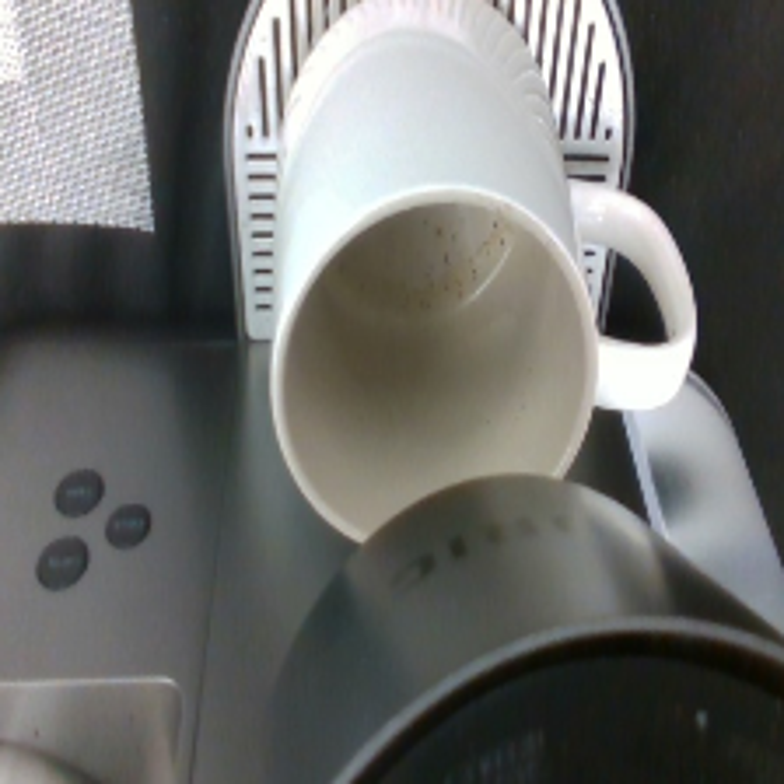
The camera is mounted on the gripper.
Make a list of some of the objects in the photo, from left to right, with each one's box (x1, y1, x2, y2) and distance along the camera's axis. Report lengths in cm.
1. gray coffee machine: [0, 0, 784, 784], 28.8 cm
2. white mug: [273, 0, 696, 539], 33.1 cm

